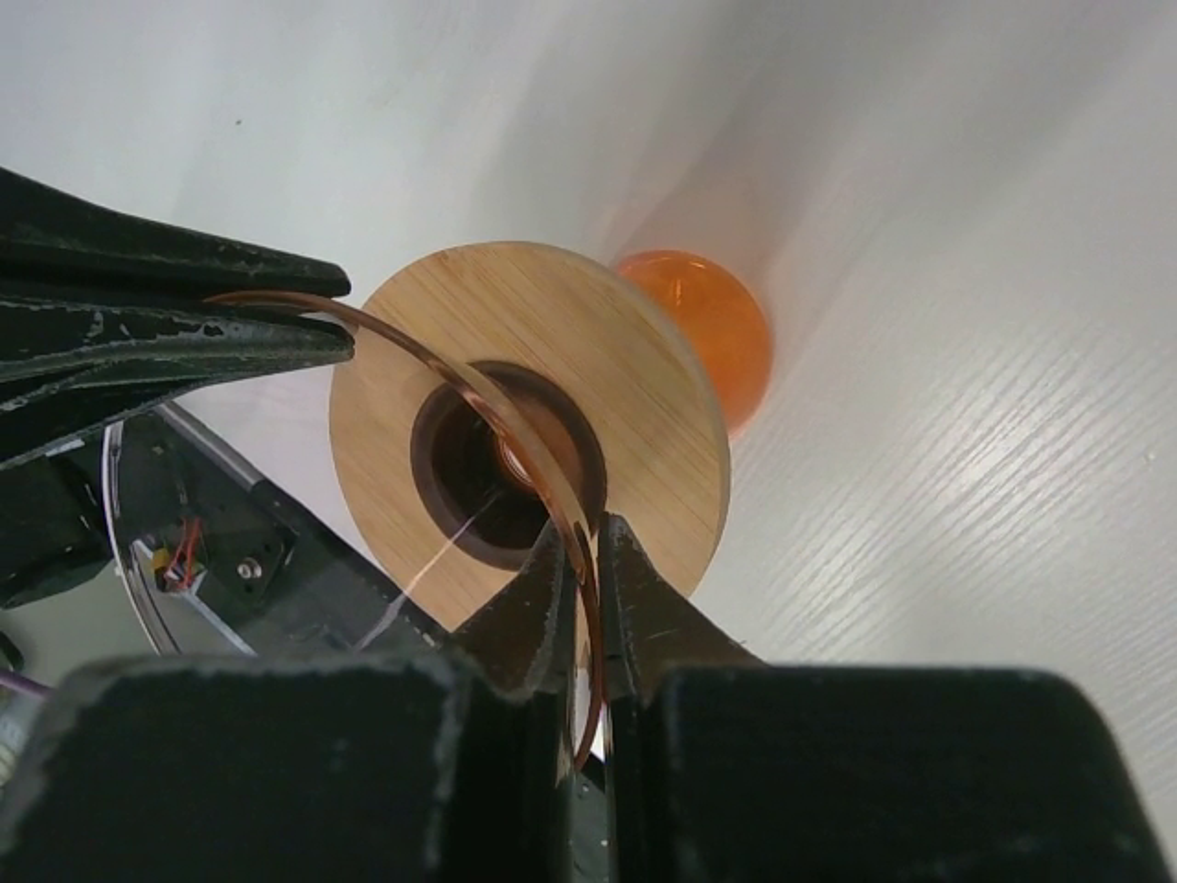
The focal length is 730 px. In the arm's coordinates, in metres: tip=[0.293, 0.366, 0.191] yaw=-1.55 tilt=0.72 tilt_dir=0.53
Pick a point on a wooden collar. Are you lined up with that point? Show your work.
Wooden collar: at (635, 368)
Spot straight below the gripper: (646, 464)
Error right in the image ≈ -0.002 m
Error up in the image ≈ 0.025 m
Image right, in the arm's axes = (cos(yaw), sin(yaw)) = (cos(-1.55), sin(-1.55)) = (0.021, -1.000)
Image up, in the arm's axes = (-sin(yaw), cos(yaw)) = (1.000, 0.021)
Move = error right × image right + error up × image up = -0.002 × (0.021, -1.000) + 0.025 × (1.000, 0.021) = (0.025, 0.003) m
Goal = tip + move = (0.293, 0.366) + (0.025, 0.003) = (0.318, 0.369) m
Distance to move = √(0.025² + 0.003²) = 0.025 m
Lined up (within 0.02 m)? 0.025 ≥ 0.02, so no
